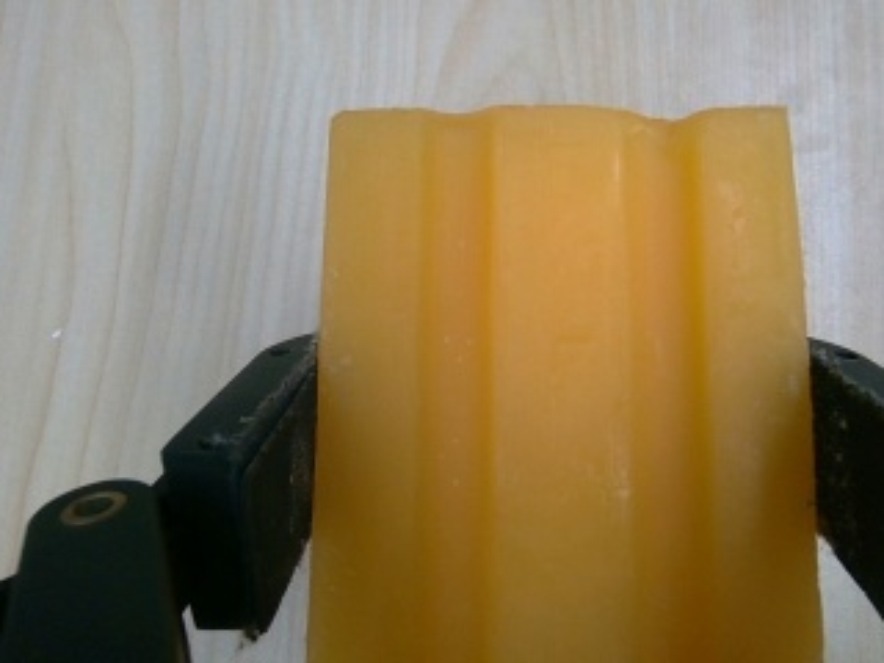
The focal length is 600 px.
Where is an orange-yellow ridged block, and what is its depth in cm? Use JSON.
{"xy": [562, 506], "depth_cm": 7.2}
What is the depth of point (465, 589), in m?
0.072
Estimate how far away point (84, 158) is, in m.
0.187
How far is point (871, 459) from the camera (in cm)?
7.3
